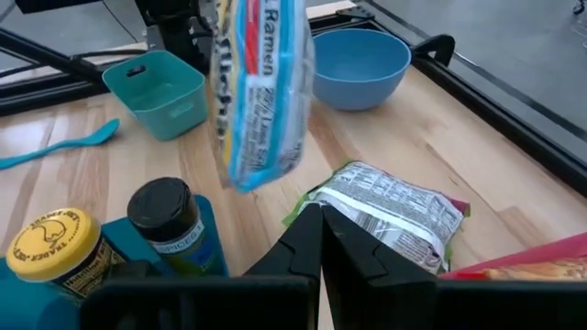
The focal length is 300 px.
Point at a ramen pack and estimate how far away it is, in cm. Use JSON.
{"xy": [261, 73], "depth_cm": 11.8}
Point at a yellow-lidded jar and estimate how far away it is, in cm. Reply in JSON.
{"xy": [61, 253], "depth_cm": 18.2}
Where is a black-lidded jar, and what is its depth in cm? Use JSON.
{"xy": [161, 210], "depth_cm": 20.4}
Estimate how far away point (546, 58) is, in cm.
211.5
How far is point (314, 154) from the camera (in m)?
0.382
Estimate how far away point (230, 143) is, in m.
0.128
